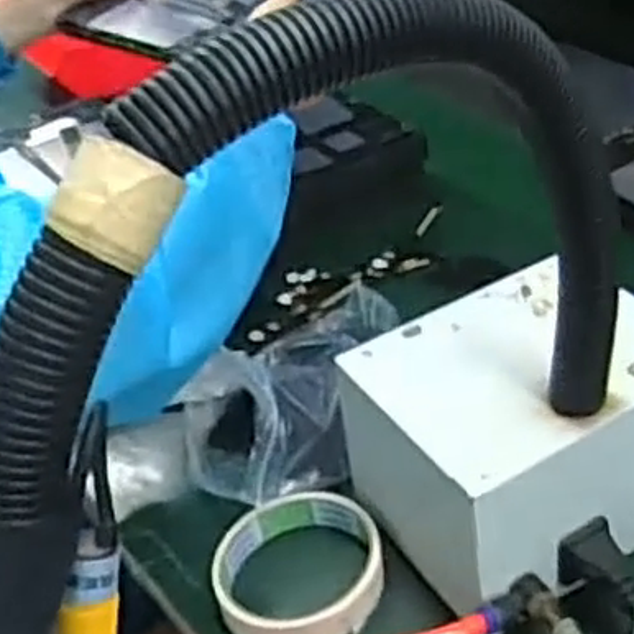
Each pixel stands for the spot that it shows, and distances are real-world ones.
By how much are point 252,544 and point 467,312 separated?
170mm

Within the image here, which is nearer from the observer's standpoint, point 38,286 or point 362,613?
point 38,286

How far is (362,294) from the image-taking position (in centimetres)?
71.8

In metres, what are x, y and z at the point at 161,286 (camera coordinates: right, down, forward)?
(-0.078, -0.017, 0.548)

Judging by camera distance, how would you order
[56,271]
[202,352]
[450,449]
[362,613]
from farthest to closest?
[202,352]
[362,613]
[450,449]
[56,271]

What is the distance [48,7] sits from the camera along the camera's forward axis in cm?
93.6

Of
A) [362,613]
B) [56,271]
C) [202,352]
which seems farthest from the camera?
[202,352]

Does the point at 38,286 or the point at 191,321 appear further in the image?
the point at 191,321

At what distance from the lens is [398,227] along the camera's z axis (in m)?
0.844

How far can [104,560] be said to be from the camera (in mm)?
336

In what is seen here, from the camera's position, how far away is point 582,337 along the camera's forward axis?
46.2 cm

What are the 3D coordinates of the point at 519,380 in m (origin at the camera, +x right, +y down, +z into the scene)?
(0.101, 0.031, 0.511)

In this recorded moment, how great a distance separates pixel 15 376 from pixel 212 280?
307 mm

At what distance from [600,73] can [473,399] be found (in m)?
1.256

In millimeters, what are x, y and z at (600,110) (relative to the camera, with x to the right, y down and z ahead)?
(456, -333, 1616)

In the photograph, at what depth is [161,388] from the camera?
0.631 meters

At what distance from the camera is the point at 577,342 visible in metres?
0.464

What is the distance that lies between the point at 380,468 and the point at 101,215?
1.007 ft

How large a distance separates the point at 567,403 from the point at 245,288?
225 mm

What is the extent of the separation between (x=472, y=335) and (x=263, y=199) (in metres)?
0.173

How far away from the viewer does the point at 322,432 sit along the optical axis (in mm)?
602

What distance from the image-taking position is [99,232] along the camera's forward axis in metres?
0.278

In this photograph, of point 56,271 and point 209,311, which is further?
point 209,311
